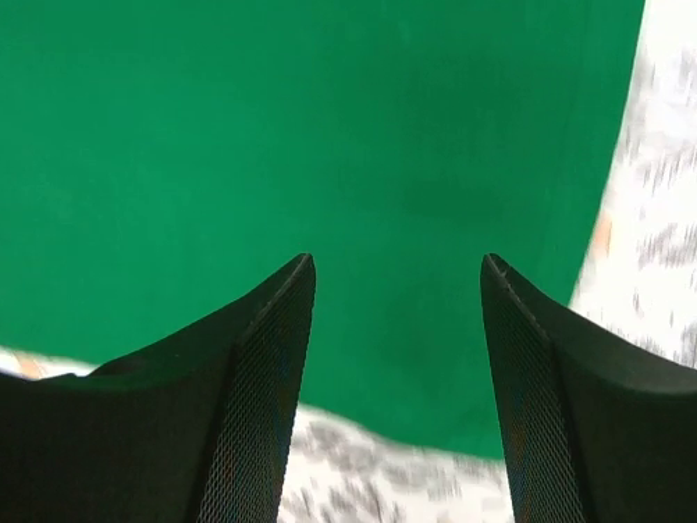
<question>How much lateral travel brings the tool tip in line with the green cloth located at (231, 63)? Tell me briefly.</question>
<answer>Just about 0.071m left.</answer>
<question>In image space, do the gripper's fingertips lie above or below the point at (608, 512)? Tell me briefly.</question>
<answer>The gripper's fingertips appear above the point at (608, 512) in the image.</answer>
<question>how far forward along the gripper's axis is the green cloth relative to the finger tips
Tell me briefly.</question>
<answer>Roughly 0.109m.</answer>
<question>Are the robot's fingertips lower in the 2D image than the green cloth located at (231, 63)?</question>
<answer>Yes.</answer>
